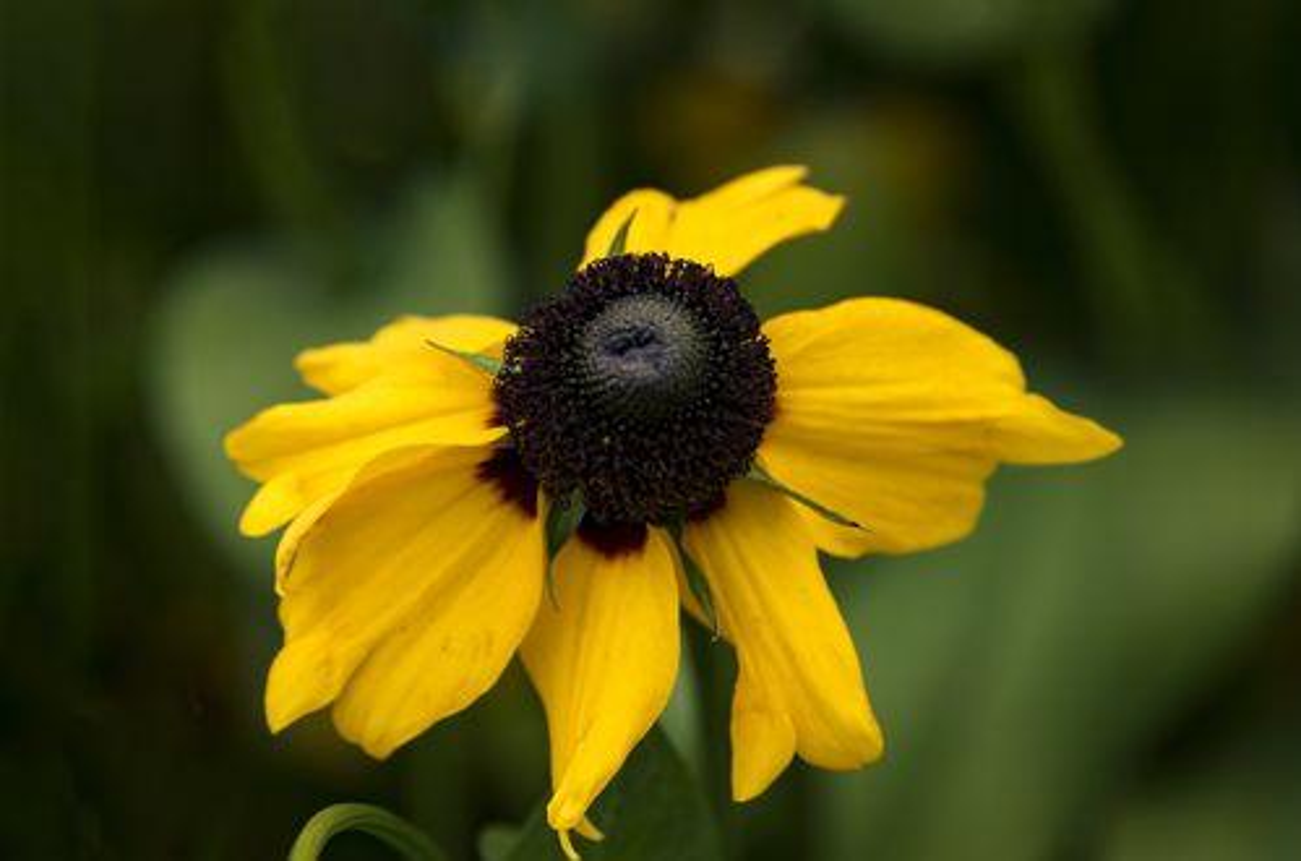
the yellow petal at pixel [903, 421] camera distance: 0.217 m.
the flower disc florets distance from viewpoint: 0.210 m.
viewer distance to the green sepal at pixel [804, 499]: 0.214 m.
